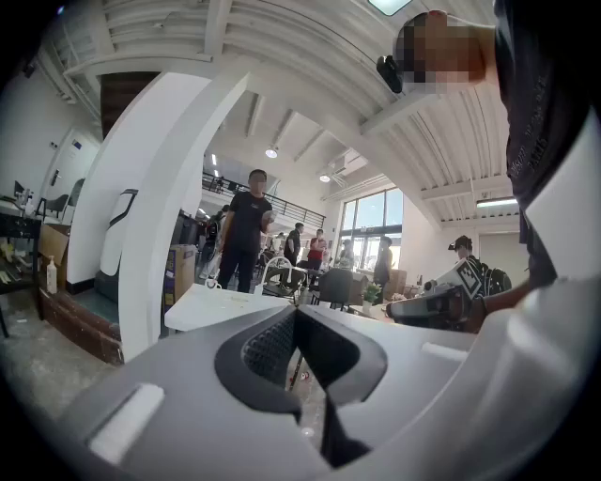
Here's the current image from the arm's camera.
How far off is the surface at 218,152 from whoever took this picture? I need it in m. 5.459 m
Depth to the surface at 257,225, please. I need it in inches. 56.8 in
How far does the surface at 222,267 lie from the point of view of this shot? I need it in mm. 1354 mm
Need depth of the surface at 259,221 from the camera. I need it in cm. 144.6 cm
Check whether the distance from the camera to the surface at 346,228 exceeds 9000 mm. No
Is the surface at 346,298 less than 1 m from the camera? No
